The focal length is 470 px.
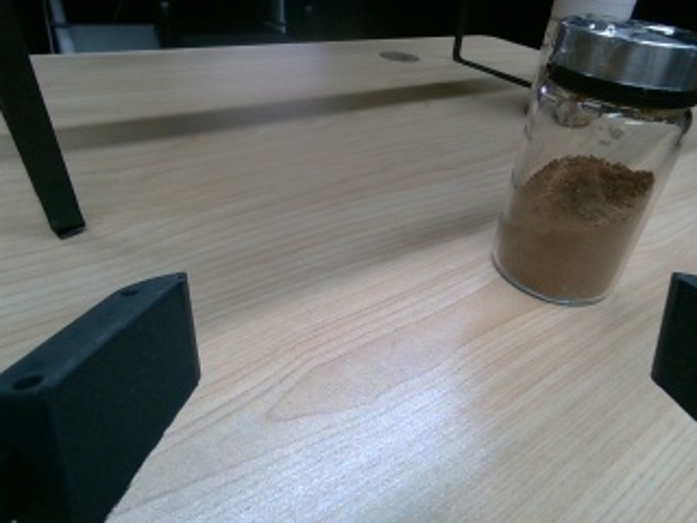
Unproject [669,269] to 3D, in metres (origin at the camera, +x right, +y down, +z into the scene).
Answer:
(0.202, 0.005, 0.284)

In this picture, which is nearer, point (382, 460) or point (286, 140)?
point (382, 460)

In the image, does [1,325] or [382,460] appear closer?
[382,460]

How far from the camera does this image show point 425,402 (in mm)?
185

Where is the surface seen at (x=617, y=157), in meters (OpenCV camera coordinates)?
(0.119, -0.046, 0.202)

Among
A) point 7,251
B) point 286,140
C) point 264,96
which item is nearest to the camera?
point 7,251

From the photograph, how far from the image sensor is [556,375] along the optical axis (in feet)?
0.661

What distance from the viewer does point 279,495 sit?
0.151 m

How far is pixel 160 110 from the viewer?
1.475ft

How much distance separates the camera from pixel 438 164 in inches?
15.64

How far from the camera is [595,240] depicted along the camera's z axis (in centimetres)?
22.0

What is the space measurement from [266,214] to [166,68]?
36.4cm

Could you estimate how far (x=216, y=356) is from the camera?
20.0 centimetres

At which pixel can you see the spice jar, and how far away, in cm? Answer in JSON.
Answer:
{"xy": [589, 164], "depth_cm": 20.7}

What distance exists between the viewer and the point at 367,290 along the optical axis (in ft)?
0.802

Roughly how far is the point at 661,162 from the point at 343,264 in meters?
0.162

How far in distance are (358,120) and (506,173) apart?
162 mm

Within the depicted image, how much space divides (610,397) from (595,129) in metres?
0.116
